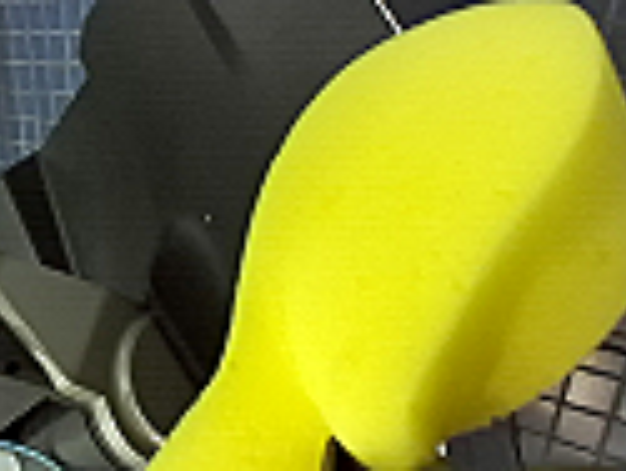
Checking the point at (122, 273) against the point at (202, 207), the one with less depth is the point at (202, 207).
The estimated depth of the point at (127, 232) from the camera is 43.8 centimetres.
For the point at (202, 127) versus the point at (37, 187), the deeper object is the point at (37, 187).
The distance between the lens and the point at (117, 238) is 44.9 centimetres.
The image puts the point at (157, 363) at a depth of 28.1 centimetres.
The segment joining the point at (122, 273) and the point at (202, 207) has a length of 18.3 centimetres.
